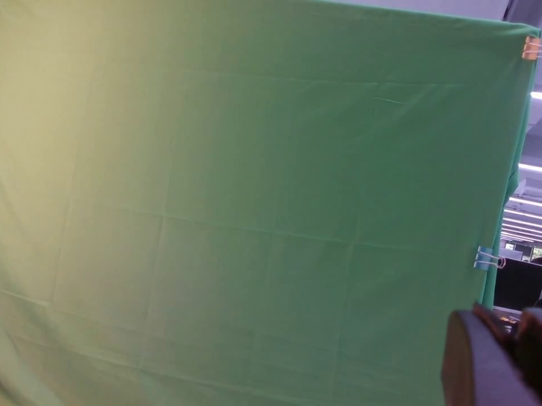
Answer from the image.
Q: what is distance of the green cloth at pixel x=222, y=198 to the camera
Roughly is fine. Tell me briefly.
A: Roughly 80 centimeters.
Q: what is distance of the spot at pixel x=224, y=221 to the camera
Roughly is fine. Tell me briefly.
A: Roughly 79 centimeters.
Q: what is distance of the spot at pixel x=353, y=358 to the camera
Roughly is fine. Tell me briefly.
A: Roughly 75 centimeters.
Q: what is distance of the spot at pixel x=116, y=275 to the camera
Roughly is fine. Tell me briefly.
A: Roughly 82 centimeters.
